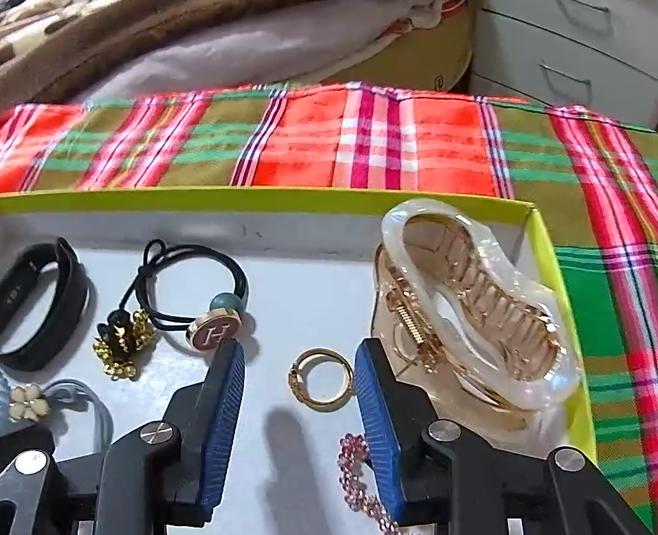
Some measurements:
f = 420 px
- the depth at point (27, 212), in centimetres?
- 18.2 cm
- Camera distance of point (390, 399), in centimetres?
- 9.2 cm
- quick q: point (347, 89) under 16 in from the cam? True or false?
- true
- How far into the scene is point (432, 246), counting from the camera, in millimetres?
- 148 mm
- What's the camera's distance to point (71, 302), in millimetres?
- 154 mm
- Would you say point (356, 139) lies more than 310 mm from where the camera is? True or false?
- false
